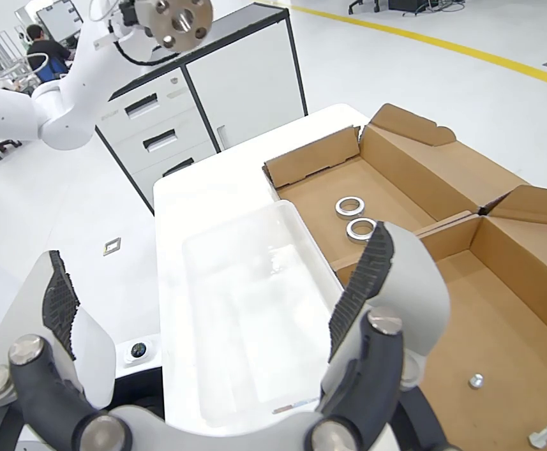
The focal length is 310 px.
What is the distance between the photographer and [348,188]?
64.6cm

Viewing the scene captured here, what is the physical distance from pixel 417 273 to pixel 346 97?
99.98 inches

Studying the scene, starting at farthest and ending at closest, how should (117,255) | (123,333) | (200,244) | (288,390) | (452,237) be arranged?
(117,255) → (123,333) → (200,244) → (452,237) → (288,390)

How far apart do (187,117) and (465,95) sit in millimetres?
1798

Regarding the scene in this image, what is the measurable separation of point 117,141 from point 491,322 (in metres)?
1.12

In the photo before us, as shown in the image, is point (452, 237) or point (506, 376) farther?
point (452, 237)

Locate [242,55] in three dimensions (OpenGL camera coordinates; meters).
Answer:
(-0.108, 0.558, -1.011)

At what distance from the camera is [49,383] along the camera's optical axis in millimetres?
58

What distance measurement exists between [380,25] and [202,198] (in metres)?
3.42

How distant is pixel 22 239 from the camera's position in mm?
2193

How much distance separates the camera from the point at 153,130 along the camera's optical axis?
1.05m

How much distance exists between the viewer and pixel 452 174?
536 mm

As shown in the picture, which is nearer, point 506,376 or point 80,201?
point 506,376

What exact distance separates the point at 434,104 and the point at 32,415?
2.37m

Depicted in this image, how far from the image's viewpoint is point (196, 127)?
109.7 cm

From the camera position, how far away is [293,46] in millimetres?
1050

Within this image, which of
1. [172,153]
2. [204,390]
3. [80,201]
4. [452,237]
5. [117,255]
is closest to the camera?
[204,390]

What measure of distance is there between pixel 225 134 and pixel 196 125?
0.12 m

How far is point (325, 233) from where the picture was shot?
1.880 feet

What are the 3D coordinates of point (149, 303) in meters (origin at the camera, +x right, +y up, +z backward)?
(-0.609, -0.379, -1.400)

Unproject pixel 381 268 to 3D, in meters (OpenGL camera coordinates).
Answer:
(0.029, -0.012, -0.090)

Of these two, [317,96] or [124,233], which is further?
[317,96]

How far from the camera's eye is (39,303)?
0.08 metres
